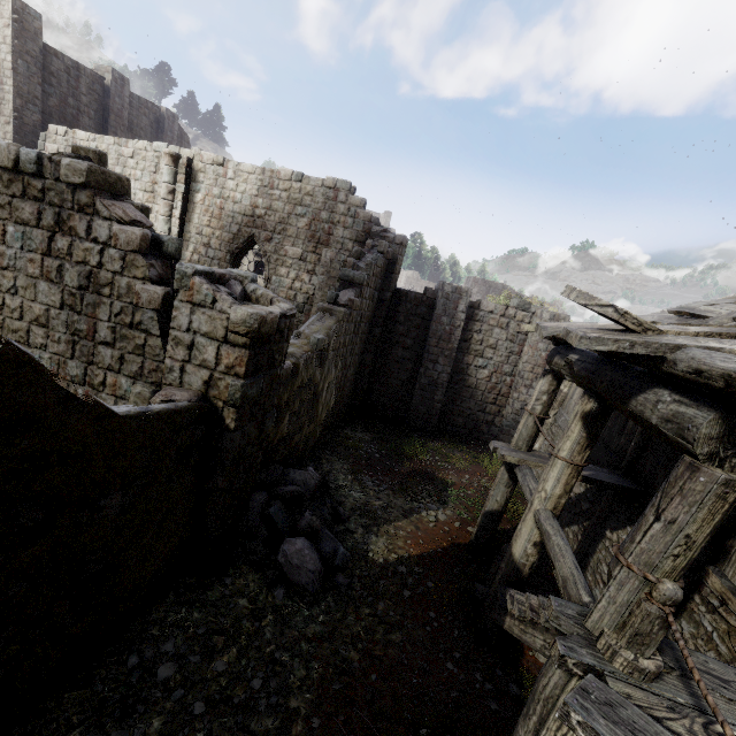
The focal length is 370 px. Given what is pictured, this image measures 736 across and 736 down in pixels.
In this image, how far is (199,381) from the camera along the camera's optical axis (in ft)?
18.1

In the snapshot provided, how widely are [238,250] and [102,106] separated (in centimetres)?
1557

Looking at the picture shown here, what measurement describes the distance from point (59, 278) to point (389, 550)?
7.96 m

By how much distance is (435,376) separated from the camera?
623 inches

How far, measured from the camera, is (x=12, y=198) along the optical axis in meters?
6.20

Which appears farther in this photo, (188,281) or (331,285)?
(331,285)

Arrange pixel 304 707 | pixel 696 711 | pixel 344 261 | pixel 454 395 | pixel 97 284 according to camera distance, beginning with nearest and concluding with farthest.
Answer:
pixel 696 711 < pixel 304 707 < pixel 97 284 < pixel 344 261 < pixel 454 395

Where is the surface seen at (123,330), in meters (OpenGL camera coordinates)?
(-4.06, 0.62, -6.12)

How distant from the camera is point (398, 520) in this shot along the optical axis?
892cm

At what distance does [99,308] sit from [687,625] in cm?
996

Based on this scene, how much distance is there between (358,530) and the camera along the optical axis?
816 centimetres

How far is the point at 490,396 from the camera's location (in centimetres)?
1642

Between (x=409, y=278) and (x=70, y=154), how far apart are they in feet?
193

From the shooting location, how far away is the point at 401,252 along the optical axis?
47.6ft

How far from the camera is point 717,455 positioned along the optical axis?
297 cm

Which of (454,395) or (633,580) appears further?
(454,395)

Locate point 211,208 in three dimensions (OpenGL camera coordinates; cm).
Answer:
(-675, 685, -1582)

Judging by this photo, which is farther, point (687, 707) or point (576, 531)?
point (576, 531)

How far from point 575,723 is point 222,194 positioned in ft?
59.1

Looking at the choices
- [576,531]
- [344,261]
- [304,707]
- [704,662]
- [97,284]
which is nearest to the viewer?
[704,662]

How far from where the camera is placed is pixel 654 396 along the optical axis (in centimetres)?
368

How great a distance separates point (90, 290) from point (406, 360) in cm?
1181

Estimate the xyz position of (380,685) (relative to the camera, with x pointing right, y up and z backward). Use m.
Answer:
(0.16, -4.27, -4.94)
